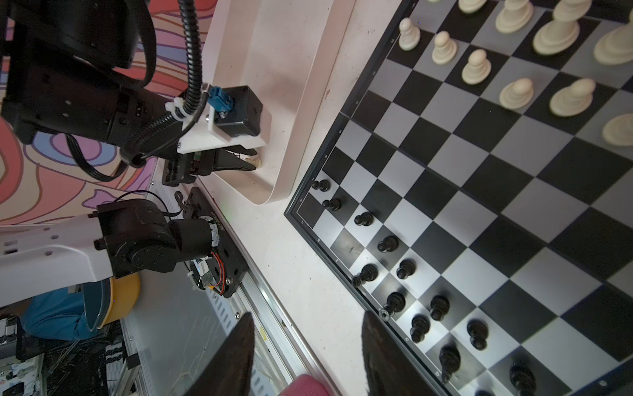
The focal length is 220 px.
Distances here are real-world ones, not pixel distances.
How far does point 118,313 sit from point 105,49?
25.52 inches

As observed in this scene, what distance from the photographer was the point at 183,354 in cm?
43.9

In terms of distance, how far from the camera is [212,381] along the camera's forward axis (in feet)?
0.20

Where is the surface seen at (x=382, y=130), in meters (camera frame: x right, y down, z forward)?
(0.068, -0.056, 0.198)

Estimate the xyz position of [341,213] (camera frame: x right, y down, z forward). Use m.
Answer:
(0.035, 0.015, 0.221)

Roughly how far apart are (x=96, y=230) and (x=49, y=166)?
34.3cm

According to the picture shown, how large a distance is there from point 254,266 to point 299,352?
120 mm

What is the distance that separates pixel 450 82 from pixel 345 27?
13.6 centimetres

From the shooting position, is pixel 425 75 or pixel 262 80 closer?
pixel 425 75

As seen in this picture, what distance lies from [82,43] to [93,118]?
50 millimetres

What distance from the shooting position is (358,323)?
0.23m

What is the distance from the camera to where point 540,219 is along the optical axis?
0.14 meters

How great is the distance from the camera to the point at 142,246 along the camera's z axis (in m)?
0.27

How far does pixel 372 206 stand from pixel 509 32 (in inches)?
5.69

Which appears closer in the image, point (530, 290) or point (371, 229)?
point (530, 290)

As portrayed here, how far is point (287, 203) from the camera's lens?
292mm

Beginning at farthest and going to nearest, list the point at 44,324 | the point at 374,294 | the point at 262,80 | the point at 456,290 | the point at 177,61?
the point at 44,324, the point at 177,61, the point at 262,80, the point at 374,294, the point at 456,290

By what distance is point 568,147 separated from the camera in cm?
13.1

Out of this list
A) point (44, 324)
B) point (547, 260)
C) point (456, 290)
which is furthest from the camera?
point (44, 324)

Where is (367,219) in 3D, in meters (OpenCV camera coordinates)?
(0.055, 0.019, 0.198)

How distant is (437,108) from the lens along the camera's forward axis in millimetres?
173

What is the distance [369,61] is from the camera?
20.6 centimetres

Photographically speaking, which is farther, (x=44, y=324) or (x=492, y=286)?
(x=44, y=324)
